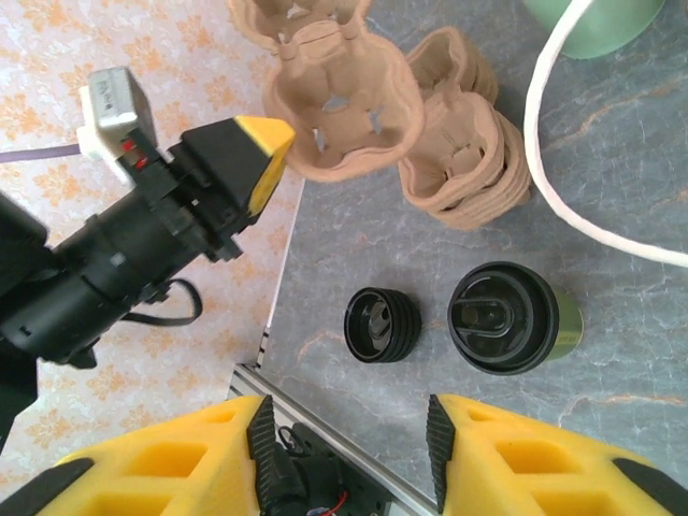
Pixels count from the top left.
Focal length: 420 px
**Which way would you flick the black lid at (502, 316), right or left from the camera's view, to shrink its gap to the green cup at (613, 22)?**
right

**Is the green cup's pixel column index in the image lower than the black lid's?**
no

